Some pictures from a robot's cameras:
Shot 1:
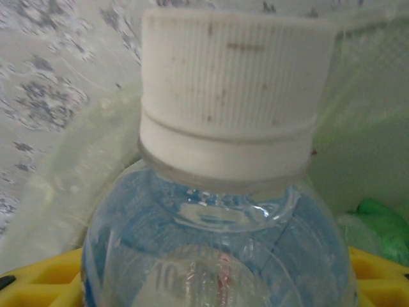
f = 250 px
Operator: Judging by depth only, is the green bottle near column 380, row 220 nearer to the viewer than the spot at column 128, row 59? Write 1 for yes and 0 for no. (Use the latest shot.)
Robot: 0
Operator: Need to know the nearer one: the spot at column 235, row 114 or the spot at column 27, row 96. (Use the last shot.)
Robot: That's the spot at column 235, row 114.
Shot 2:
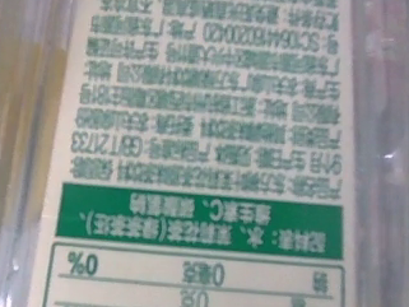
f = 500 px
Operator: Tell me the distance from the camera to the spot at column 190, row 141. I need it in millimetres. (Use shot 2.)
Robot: Looks like 61 millimetres.
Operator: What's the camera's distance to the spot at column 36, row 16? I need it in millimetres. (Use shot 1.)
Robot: Around 144 millimetres.
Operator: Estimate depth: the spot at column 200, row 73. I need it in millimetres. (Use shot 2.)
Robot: Maybe 63 millimetres.
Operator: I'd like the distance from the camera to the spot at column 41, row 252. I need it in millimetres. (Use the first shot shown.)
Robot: I'd estimate 104 millimetres.
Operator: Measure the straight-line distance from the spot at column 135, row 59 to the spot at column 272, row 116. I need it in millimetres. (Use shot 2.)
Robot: 19 millimetres or so.
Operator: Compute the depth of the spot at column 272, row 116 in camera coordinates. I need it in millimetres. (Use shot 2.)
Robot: Approximately 63 millimetres.
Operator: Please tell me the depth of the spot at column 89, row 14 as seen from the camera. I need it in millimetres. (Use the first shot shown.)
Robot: Maybe 146 millimetres.
